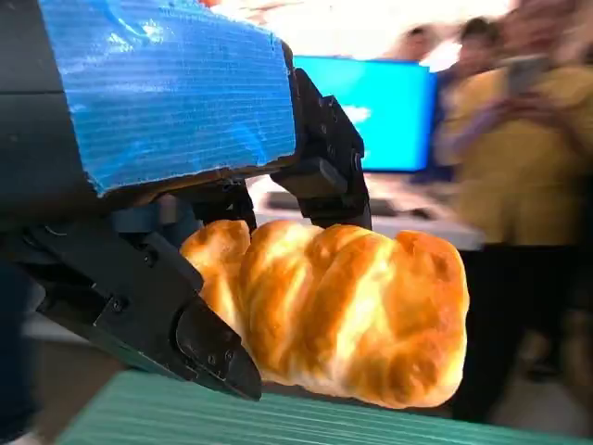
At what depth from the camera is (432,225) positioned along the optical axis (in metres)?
1.033

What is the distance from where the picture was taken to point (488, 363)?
122.0 cm

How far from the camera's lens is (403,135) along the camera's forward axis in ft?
3.798

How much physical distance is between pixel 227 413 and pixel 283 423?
5.9 cm

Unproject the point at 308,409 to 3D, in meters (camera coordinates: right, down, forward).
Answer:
(0.014, 0.202, 0.396)

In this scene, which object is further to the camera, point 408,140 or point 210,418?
point 408,140

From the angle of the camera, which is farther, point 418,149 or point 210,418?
point 418,149

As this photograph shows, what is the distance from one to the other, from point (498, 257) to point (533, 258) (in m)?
0.103

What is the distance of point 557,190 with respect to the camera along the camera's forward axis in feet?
3.006

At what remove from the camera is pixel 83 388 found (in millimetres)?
1402

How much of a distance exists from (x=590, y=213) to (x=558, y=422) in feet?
2.979

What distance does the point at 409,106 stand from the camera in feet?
3.724

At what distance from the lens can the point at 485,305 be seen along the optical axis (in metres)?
1.126

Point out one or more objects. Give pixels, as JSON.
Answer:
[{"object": "loaf", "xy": [343, 320]}]

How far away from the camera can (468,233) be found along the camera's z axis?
101.7cm

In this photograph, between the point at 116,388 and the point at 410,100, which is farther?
the point at 410,100

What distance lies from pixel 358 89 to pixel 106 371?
1.477 m

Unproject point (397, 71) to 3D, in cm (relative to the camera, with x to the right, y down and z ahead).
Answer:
(31.4, -46.8, 110.7)
